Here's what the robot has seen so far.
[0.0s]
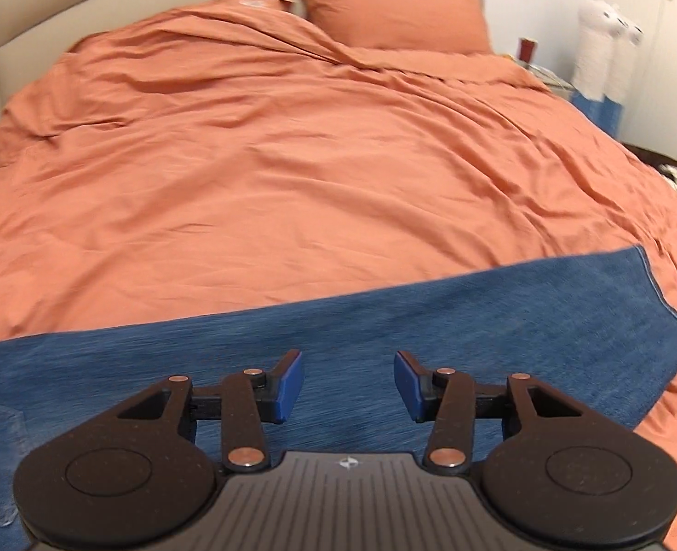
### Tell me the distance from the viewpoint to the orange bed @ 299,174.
41.1 centimeters

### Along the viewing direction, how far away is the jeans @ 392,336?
27.5 centimeters

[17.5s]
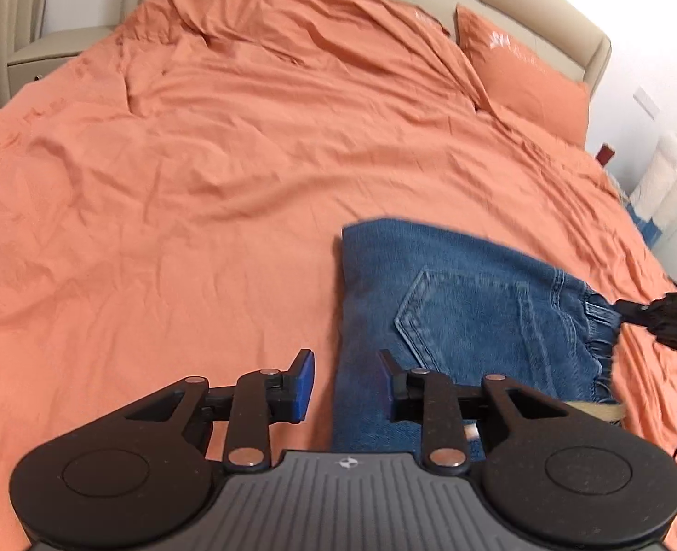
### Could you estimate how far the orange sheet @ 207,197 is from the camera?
31.0 centimeters

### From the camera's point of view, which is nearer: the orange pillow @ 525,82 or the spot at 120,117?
The spot at 120,117

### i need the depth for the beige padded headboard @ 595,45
94.2 centimeters

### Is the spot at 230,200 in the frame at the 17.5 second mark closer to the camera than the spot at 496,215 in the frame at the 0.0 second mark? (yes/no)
Yes

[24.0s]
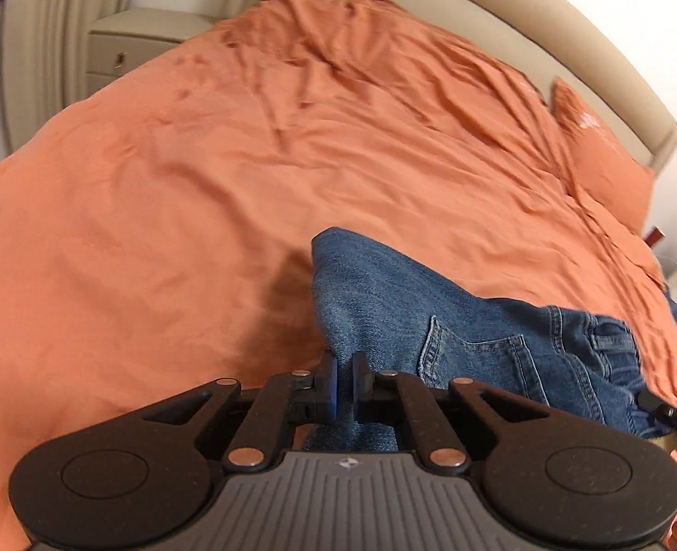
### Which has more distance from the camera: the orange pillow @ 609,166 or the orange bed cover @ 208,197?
The orange pillow

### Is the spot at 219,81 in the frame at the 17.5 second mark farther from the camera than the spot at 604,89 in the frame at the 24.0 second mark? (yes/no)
No

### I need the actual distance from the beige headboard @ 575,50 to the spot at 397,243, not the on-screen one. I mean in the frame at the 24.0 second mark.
122.0 centimeters

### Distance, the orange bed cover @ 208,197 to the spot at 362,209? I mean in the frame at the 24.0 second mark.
17.1 centimeters

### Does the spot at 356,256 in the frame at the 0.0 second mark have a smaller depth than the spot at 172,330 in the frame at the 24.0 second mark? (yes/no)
No

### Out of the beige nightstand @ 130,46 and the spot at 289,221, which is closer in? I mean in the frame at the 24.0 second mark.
The spot at 289,221

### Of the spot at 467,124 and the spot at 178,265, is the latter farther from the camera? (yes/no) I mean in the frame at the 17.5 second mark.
No

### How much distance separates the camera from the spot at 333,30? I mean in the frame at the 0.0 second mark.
80.3 centimeters

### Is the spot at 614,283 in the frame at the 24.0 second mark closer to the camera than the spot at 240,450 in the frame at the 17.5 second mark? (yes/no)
No

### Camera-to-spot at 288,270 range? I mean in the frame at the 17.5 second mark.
29.1 centimeters

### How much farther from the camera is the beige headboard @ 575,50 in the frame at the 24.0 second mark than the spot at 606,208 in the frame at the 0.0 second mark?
42.4 centimeters

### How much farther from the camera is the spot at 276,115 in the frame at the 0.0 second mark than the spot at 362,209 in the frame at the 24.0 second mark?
14.3 centimeters

